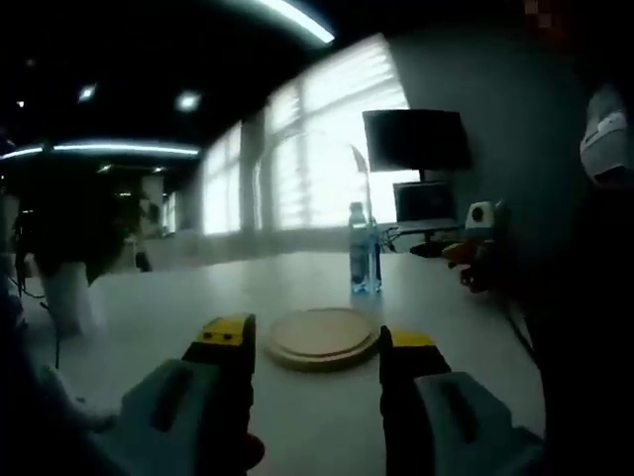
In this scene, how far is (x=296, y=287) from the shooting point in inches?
22.03

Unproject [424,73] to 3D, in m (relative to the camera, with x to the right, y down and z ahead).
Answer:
(0.826, -1.256, 1.153)

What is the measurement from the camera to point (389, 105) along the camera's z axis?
1431 mm

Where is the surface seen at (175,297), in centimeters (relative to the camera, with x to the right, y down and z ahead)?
(-38.7, 17.3, 44.4)

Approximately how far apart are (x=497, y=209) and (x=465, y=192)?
1.046 meters

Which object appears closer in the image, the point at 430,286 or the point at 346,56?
the point at 430,286

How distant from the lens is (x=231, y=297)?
1.557 ft

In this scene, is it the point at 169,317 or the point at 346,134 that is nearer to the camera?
the point at 169,317

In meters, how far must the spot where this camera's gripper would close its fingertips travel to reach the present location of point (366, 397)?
0.112

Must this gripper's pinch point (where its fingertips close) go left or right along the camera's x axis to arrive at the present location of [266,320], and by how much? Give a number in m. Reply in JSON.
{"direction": "left", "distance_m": 0.092}

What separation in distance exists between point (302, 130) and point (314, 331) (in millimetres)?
2260

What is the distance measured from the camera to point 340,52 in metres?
1.695

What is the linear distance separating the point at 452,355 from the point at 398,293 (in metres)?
0.266

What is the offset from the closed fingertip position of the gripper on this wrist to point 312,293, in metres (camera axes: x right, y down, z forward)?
(-0.017, 0.098, 0.373)

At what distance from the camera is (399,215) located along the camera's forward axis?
1152 mm

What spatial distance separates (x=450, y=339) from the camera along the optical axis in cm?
20.9

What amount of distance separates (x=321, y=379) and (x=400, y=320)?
0.576ft

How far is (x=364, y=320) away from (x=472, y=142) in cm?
138.3

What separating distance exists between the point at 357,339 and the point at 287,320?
0.125 m

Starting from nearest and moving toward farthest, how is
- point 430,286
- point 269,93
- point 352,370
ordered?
1. point 352,370
2. point 430,286
3. point 269,93

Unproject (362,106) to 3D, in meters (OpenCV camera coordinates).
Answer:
(0.373, -1.125, 1.614)

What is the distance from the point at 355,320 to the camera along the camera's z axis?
29.8 centimetres

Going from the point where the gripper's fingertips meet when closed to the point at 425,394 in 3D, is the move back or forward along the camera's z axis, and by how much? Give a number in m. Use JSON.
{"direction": "back", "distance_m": 0.079}

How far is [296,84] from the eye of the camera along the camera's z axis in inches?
85.74

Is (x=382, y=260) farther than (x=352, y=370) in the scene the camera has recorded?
Yes

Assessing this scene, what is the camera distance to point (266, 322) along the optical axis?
1.077 ft

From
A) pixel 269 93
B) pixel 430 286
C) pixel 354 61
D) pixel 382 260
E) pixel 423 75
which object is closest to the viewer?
pixel 430 286
